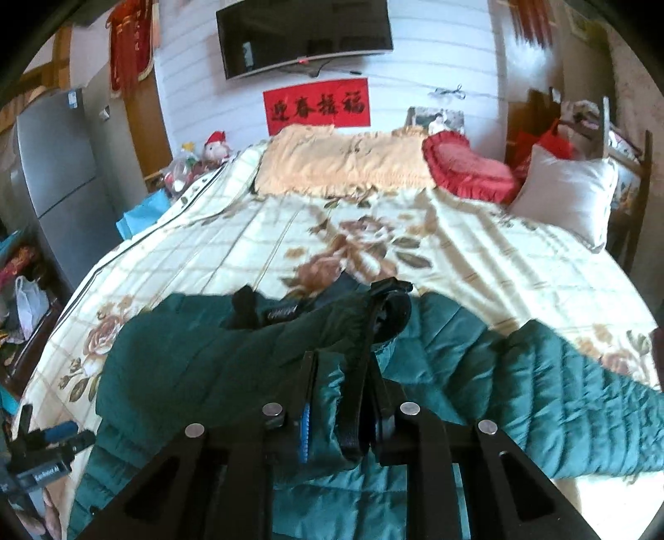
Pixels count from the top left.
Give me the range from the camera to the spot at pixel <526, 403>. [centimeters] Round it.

16

